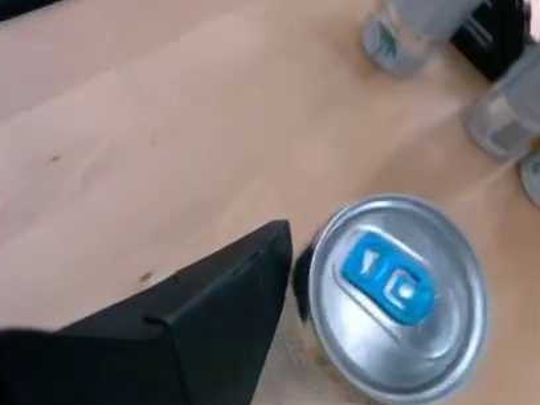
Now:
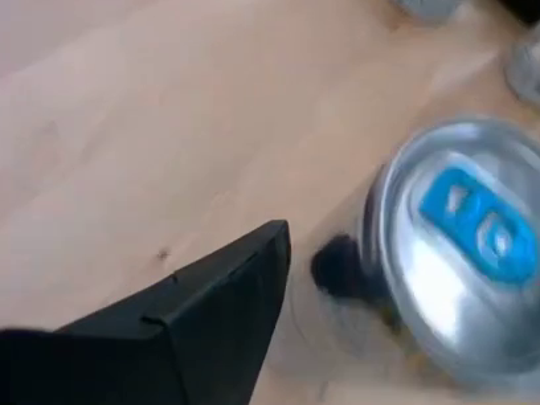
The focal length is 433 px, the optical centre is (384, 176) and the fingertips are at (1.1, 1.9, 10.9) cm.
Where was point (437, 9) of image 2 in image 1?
[407, 66]
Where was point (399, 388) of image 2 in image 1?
out of view
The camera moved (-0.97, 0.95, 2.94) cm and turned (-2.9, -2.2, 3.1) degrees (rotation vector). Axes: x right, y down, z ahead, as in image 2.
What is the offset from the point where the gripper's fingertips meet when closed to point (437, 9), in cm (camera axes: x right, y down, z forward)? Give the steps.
In image 1: (407, 66)
Lens distortion: small
Corrected for the turn = (407, 66) rotated by (2.9, 2.2, -3.1) degrees = (417, 40)
Parallax in y = 40 - 9 = 31 px
Pixels from centre = 40 - 176 = -136 px
Depth = (focal length * move down - pixels from centre * move ahead) / parallax = (433 * 0.95 - (-136) * 2.94) / 31 = (411.35 - (-399.84)) / 31 = 811.19 / 31 = 26.2 cm
Right of the camera = (x - centre x) * depth / focal length = (437 - 384) * 26.2 / 433 = 3.2 cm
Down from the camera = (y - centre y) * depth / focal length = (9 - 176) * 26.2 / 433 = -10.1 cm
Offset = (right, down, depth) - fingertips = (3.2, -10.1, 26.2) - (1.1, 1.9, 10.9) = (2.1, -12.0, 15.3) cm
Between the fingers? no
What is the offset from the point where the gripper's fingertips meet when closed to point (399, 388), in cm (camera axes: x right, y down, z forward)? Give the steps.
In image 1: out of view, so can't triangulate
Depth: about 17.9 cm
Right of the camera = (x - centre x) * depth / focal length = (399 - 384) * 17.9 / 433 = 0.6 cm
Down from the camera = (y - centre y) * depth / focal length = (388 - 176) * 17.9 / 433 = 8.8 cm
Offset = (right, down, depth) - fingertips = (0.6, 8.8, 17.9) - (1.1, 1.9, 10.9) = (-0.5, 6.9, 7.0) cm
Between the fingers? no
